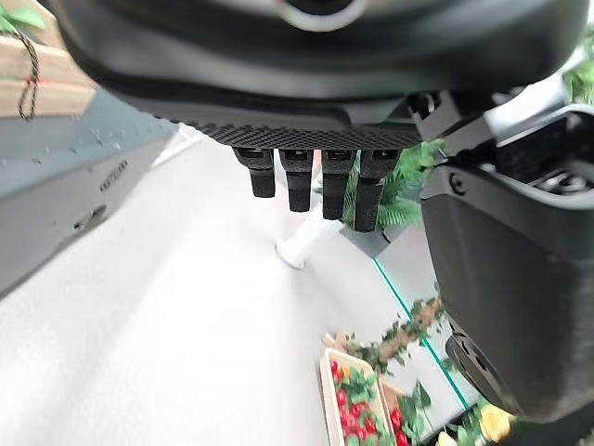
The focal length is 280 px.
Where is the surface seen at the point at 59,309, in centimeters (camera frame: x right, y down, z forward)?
(-60.7, 19.0, 68.5)

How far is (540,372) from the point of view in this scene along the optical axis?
0.07m

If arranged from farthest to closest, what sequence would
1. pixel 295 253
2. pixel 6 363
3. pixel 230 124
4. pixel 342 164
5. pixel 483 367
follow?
pixel 295 253, pixel 6 363, pixel 342 164, pixel 483 367, pixel 230 124

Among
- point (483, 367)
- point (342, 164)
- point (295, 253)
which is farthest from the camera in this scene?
point (295, 253)

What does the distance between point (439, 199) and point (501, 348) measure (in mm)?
44

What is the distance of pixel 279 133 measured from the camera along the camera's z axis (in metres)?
0.07

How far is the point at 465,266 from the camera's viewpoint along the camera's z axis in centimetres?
7.6

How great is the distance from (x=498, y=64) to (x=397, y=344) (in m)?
1.23

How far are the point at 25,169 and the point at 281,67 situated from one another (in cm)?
52.3

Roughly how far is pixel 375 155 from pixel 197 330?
974 millimetres

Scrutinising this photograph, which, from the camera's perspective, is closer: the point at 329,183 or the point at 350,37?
the point at 350,37

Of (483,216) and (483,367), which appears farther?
(483,367)

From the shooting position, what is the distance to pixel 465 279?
0.256 feet

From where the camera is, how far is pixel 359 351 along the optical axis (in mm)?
1221

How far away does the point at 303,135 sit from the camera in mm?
75

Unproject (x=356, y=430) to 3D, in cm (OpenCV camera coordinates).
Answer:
(15.9, 68.0, 96.7)

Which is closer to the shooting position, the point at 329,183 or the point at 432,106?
the point at 432,106

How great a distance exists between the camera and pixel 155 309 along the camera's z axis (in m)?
0.88

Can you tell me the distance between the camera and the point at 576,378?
66 millimetres

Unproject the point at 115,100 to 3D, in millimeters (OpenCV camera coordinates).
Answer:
(-538, -361, 785)

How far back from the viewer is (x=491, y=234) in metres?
0.06

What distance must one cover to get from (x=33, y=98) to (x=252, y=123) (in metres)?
0.61

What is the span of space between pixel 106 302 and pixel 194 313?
0.878 feet
